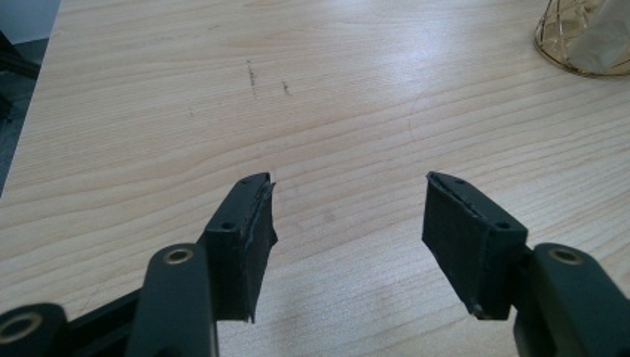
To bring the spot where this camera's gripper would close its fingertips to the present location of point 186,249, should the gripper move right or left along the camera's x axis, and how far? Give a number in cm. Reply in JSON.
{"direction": "left", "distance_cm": 3.8}

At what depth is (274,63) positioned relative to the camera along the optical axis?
23.4 cm

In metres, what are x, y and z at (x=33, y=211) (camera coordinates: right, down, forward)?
(-0.151, 0.018, 0.172)

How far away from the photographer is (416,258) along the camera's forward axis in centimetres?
14.8

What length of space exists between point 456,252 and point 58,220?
191 millimetres

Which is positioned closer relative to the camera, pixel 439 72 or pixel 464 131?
pixel 464 131

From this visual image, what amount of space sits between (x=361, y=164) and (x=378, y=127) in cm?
3.0

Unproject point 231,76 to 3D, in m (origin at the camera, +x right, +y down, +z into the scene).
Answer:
(-0.060, -0.072, 0.227)

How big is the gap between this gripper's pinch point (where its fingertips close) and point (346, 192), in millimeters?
56

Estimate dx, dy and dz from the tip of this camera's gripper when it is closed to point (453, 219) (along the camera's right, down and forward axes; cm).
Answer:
(2.8, 0.3, -2.7)

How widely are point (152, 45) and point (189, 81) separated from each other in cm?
6.1

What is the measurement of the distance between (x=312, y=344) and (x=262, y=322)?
23mm

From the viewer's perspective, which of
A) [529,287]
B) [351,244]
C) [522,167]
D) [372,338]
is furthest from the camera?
[522,167]

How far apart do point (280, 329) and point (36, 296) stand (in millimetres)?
113

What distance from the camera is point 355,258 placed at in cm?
14.9

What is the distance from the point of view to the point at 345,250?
0.496 ft

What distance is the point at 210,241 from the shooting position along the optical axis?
0.07m

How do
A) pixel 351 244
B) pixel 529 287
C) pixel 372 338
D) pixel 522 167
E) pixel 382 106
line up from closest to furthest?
pixel 529 287, pixel 372 338, pixel 351 244, pixel 522 167, pixel 382 106

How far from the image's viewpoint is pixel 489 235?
2.80 inches

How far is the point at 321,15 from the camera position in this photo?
0.878 ft

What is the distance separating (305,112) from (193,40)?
0.405 ft

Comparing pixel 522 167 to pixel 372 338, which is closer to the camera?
pixel 372 338

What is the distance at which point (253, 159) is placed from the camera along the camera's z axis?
7.26 inches

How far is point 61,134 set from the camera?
0.20 m

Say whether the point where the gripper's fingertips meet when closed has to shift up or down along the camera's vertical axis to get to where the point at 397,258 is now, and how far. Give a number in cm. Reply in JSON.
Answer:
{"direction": "down", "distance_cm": 2.9}

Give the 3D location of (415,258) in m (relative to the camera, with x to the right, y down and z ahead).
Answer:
(0.046, 0.036, 0.148)

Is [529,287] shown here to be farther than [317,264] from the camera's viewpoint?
No
